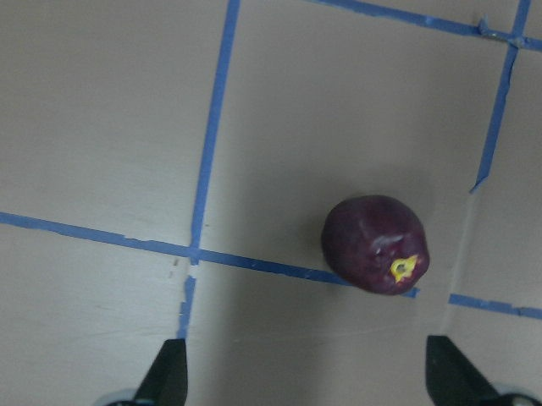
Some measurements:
Tell me if the red apple seen at (373, 236) would slide into a 10cm opening without touching the sides. (Y/N)
Y
